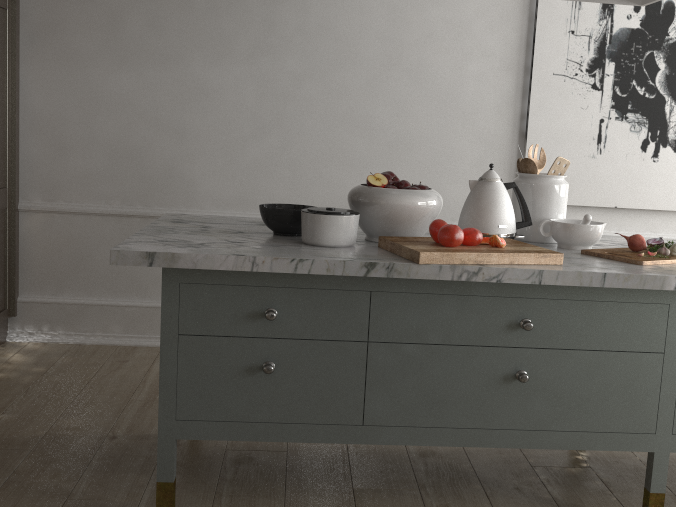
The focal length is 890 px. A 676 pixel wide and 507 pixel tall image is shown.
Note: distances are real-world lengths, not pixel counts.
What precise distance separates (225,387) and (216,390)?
2 cm

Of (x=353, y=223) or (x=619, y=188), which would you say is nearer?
(x=353, y=223)

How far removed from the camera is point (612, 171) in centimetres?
405

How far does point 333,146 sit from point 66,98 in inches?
46.7

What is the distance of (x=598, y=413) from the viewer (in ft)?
7.55

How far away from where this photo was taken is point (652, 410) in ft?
7.56

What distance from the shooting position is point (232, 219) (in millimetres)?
2874

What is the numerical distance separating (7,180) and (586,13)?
2.65m

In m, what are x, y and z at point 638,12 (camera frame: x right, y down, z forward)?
(1.36, -1.09, 3.95)

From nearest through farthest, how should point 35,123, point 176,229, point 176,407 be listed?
1. point 176,407
2. point 176,229
3. point 35,123

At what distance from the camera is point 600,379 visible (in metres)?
2.29

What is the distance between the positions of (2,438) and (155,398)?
1.99ft

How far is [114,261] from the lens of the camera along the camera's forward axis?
2.10 metres

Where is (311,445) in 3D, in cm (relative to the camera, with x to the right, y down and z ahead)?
(-9, 63, 291)

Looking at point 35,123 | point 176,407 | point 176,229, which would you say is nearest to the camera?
point 176,407

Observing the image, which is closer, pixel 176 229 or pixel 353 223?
pixel 353 223

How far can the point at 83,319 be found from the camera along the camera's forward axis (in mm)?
4073

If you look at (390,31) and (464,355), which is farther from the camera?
(390,31)

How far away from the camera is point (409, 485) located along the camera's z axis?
2618 millimetres

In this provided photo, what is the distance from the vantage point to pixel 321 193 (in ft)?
13.3

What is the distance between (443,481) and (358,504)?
1.06ft

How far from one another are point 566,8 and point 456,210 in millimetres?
1030

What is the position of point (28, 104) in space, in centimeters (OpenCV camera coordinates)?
(-135, -65, 395)
